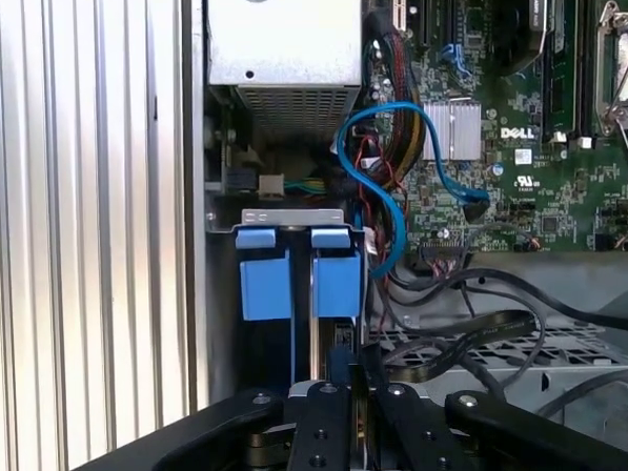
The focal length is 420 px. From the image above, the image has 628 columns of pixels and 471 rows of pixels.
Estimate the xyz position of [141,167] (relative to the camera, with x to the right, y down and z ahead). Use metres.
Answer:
(-0.135, -0.053, 0.325)

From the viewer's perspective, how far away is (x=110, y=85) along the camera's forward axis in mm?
321

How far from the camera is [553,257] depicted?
33.7 centimetres

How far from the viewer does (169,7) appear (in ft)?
1.060

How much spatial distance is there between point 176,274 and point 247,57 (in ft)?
0.687

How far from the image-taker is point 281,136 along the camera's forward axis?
10.75 inches

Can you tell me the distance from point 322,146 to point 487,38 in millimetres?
153

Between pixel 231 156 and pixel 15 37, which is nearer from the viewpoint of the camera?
pixel 231 156

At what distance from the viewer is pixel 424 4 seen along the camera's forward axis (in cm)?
30.7

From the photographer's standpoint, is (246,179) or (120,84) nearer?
(246,179)

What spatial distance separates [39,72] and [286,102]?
0.242 meters

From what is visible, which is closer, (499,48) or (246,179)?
(246,179)

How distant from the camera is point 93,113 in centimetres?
32.1

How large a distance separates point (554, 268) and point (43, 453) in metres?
0.436

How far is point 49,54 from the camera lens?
31.8 centimetres

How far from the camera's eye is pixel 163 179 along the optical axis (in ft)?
1.073

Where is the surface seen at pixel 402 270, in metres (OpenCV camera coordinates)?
(0.069, 0.027, 0.324)

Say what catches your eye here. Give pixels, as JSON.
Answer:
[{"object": "flat black disk wire", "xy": [459, 344]}, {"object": "blue cable", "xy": [387, 200]}]
